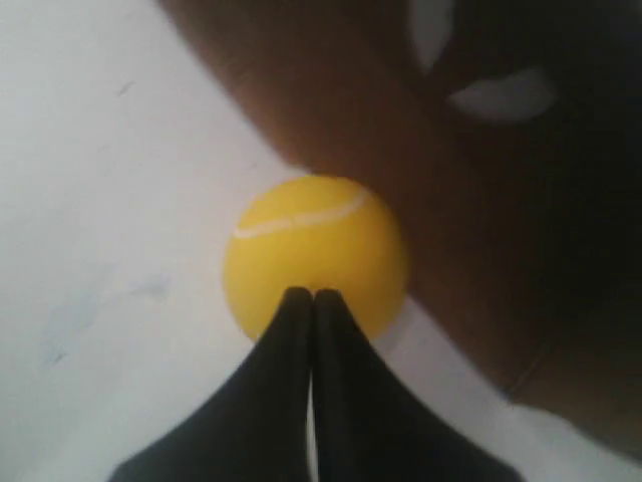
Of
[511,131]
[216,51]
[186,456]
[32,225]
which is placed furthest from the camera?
[511,131]

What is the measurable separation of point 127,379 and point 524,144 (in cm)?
17.0

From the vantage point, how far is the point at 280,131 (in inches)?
7.09

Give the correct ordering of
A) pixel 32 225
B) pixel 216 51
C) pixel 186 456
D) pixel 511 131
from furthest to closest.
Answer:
pixel 511 131
pixel 216 51
pixel 32 225
pixel 186 456

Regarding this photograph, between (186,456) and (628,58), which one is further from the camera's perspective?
(628,58)

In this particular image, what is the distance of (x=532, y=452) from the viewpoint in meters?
0.187

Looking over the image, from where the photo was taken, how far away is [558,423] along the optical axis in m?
0.191

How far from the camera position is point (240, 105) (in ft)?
0.584

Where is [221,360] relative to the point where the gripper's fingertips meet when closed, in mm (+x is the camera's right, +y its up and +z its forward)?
(-32, -15, 45)

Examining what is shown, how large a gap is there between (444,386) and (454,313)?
0.026 metres

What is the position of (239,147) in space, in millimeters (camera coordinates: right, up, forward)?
(-29, 26, 176)

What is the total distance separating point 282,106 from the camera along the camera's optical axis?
18.1 cm

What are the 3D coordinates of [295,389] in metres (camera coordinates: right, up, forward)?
(-0.004, -0.028, 0.082)

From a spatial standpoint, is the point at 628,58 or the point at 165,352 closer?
the point at 165,352

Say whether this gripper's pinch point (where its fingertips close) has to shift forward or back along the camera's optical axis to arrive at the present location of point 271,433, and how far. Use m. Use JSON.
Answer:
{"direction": "back", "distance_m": 0.051}

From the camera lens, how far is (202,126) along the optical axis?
0.570 feet

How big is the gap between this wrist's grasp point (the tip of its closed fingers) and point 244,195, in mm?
73

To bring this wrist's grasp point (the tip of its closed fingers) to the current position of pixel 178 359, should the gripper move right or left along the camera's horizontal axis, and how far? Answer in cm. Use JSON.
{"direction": "left", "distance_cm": 4.6}

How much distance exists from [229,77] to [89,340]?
0.328 feet

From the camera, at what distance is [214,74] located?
17.7 centimetres

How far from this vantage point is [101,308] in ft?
0.520

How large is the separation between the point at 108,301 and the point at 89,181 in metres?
0.040

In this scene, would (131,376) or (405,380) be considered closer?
(131,376)

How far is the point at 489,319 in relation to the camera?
0.614 feet

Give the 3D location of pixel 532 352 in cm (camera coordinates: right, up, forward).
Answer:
(8.0, -5.0, 18.8)

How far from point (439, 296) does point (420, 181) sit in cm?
4.4

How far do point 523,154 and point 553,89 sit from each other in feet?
0.104
